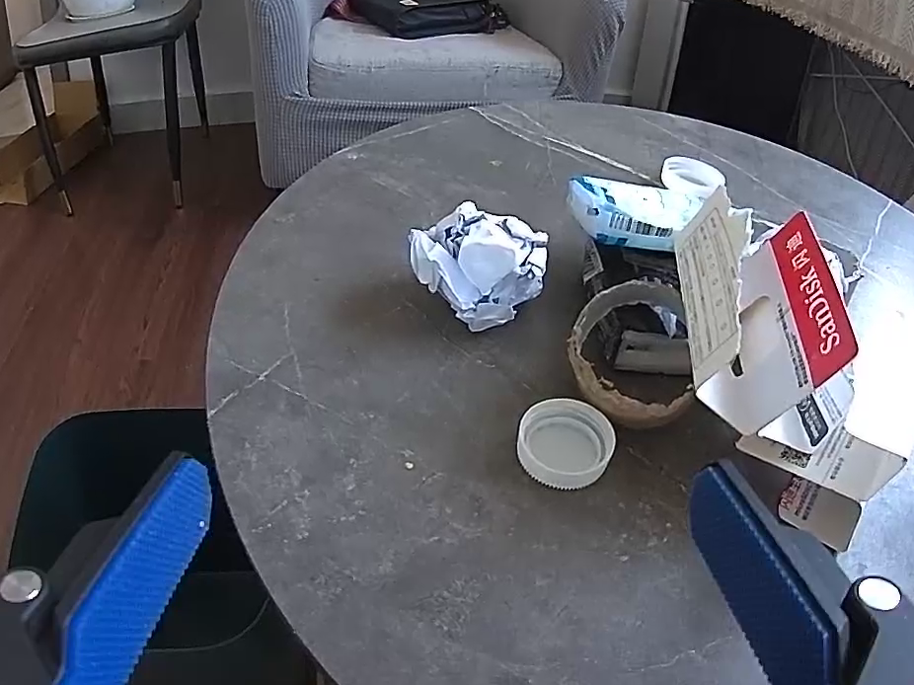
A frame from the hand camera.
the white lid @ (x=562, y=440) or the dark bin farther away	The dark bin
the paper @ (x=486, y=263) width (real)	4 centimetres
estimated depth of the paper @ (x=486, y=263)	22 centimetres
